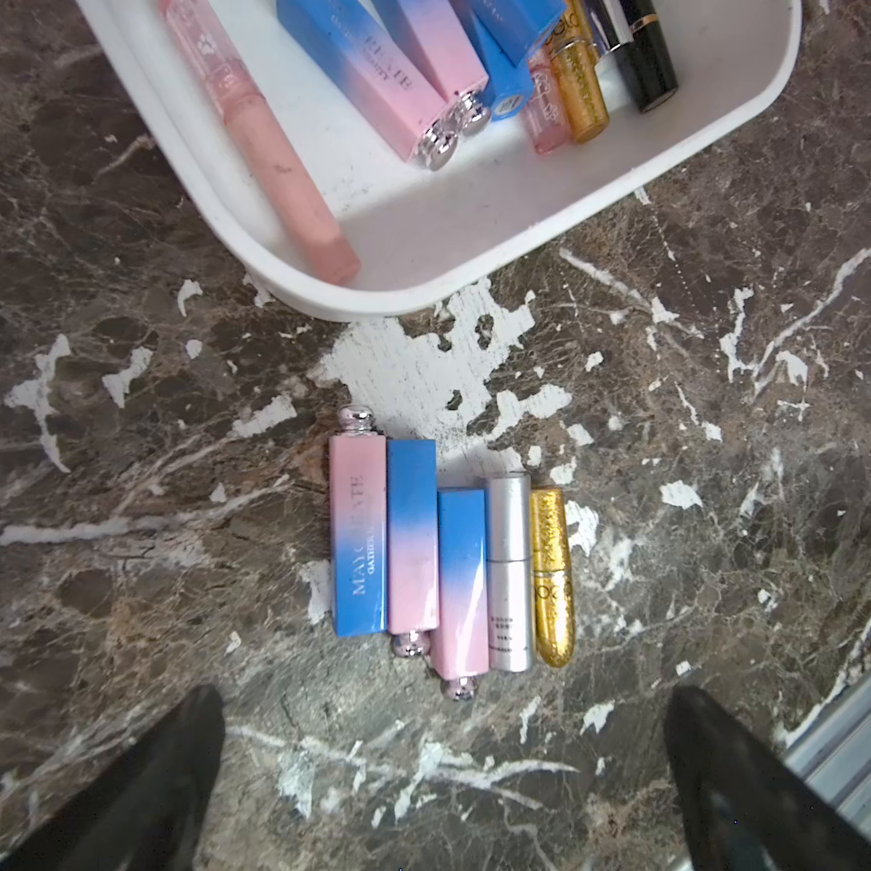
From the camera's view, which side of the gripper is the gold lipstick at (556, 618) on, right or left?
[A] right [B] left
A
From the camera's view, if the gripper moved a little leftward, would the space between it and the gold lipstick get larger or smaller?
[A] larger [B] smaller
A
